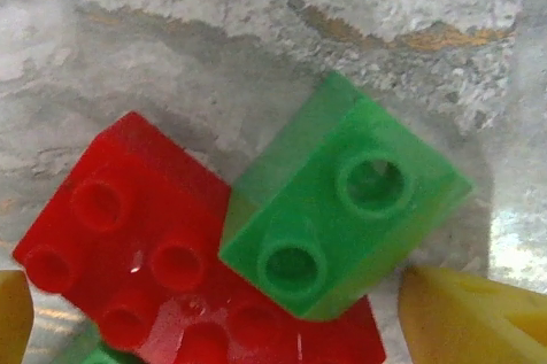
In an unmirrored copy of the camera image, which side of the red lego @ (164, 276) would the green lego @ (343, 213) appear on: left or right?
right
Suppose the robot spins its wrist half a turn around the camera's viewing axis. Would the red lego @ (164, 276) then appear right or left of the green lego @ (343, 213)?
right
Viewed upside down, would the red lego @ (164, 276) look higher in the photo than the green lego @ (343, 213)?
yes
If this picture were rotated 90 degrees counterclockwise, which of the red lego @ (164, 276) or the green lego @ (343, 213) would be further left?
the green lego
